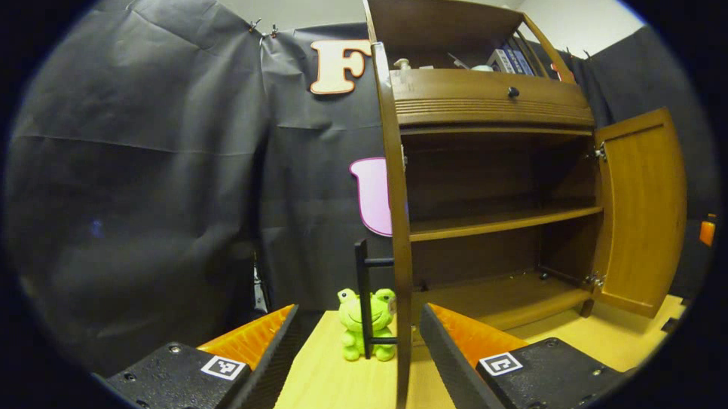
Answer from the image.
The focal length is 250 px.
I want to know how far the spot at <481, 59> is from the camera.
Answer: 0.663 meters
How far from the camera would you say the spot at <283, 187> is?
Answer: 0.693 meters
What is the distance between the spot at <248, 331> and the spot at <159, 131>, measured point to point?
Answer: 0.501 meters
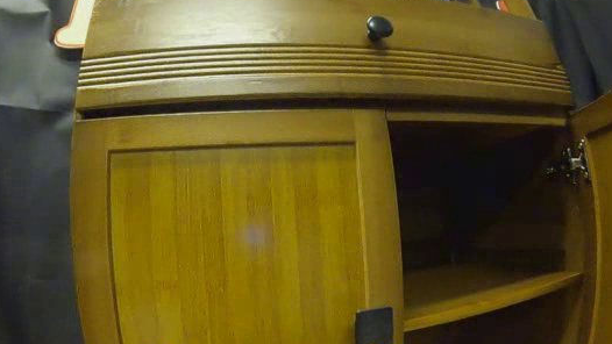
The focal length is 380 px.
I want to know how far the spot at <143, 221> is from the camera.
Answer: 0.260 meters
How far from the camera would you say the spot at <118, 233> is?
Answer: 0.254 meters
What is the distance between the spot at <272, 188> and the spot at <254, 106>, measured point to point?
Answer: 0.079 meters
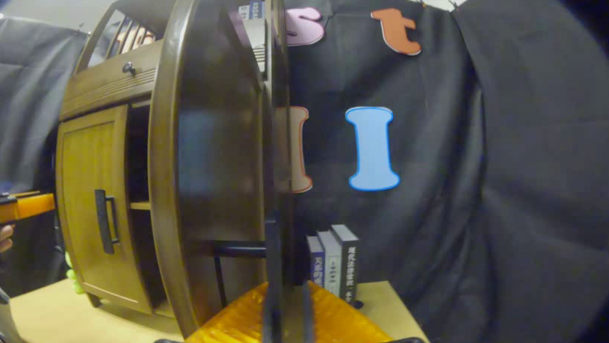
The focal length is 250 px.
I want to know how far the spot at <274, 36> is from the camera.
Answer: 0.392 meters
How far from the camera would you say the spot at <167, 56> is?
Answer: 0.081 meters
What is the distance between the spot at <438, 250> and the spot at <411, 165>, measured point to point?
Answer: 0.372 meters
